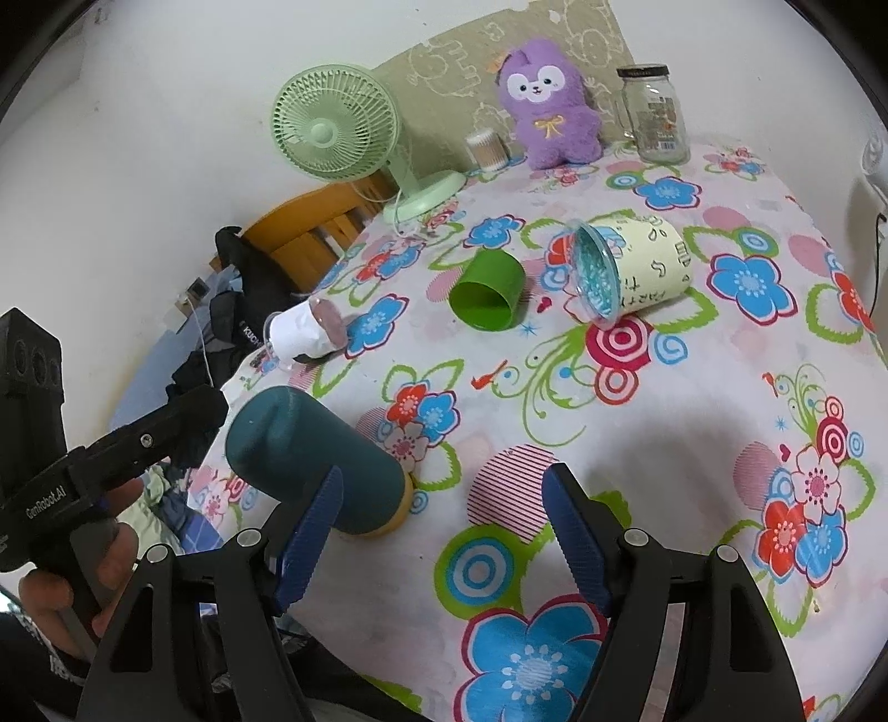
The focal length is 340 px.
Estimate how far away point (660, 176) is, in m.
0.303
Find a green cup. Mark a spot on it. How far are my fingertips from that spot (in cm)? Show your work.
Where the fingertips would meet: at (444, 474), depth ~ 12.9 cm
Green cup: at (498, 286), depth ~ 23.8 cm
Forward = object depth - fingertip depth = 23.8 - 12.9 = 10.9 cm
Right of the fingertips ~ 4.0 cm
Down from the fingertips ~ -10.4 cm
Total distance = sqrt(forward**2 + right**2 + down**2) = sqrt(10.9**2 + 4.0**2 + (-10.4)**2) = 15.6 cm
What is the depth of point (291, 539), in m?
0.074
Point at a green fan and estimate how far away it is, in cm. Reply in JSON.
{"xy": [334, 116], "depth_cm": 36.6}
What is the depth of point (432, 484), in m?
0.214
